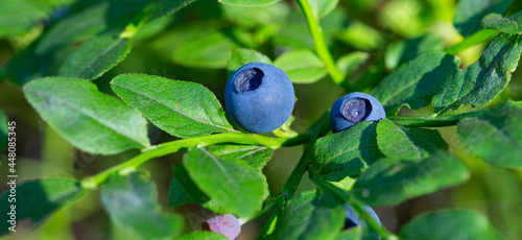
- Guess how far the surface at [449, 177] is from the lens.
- About 69 millimeters
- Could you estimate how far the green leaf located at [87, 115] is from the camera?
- About 80 millimeters
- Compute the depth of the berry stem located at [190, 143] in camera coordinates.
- About 84 millimeters
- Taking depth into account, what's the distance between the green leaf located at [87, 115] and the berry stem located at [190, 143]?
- About 12 millimeters
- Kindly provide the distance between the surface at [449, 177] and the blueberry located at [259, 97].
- About 25 millimeters
